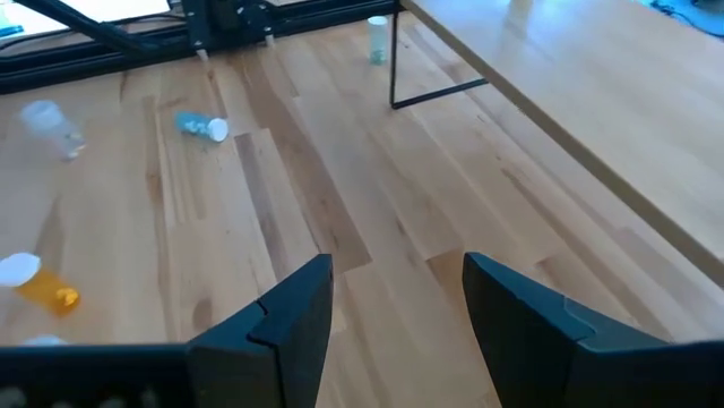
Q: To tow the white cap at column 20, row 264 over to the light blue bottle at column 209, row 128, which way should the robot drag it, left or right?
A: right
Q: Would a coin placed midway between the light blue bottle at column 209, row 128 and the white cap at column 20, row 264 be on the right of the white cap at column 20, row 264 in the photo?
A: yes
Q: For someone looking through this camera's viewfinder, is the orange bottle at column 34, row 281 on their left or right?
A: left
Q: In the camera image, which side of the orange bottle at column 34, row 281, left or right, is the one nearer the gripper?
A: right
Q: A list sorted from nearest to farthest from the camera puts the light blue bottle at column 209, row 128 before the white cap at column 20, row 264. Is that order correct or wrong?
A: wrong
